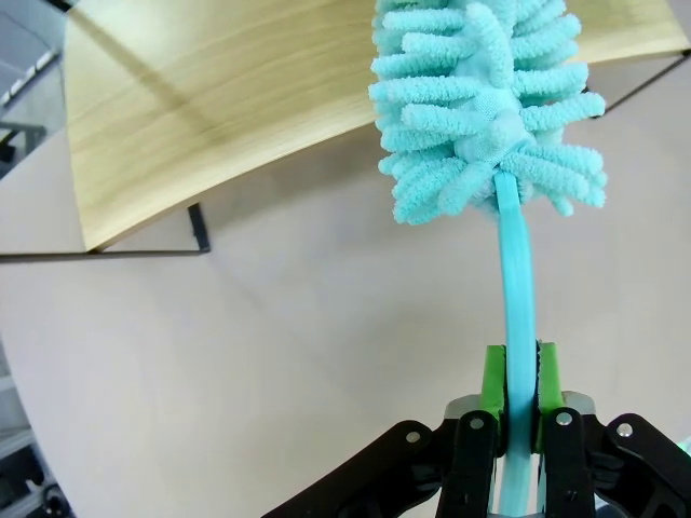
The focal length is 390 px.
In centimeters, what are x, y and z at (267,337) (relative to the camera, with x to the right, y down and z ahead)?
(-6.7, 4.5, 29.6)

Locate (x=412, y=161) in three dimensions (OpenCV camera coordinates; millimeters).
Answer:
(22, -44, 139)

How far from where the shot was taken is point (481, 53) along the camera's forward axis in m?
0.112

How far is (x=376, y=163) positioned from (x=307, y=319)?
0.452 feet

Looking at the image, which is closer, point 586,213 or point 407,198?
point 407,198

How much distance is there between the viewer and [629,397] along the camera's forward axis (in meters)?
0.357

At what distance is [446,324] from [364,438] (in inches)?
4.73

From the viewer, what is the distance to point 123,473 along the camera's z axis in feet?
0.902

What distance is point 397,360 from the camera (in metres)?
0.316

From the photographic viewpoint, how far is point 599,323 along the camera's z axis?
1.158 feet

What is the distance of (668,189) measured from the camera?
371 millimetres

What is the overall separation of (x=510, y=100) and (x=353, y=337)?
227 millimetres

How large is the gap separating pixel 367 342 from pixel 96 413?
244 mm

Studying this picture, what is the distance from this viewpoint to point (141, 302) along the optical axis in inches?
10.93

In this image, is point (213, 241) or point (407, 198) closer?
point (407, 198)

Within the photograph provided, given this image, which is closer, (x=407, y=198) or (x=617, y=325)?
(x=407, y=198)

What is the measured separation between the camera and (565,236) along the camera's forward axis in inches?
13.49

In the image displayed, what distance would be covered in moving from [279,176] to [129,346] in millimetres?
183

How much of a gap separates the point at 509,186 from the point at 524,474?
97 mm

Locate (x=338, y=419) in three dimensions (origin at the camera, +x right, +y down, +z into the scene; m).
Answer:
(-0.012, 0.116, 0.308)

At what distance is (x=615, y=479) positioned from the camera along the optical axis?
85 millimetres
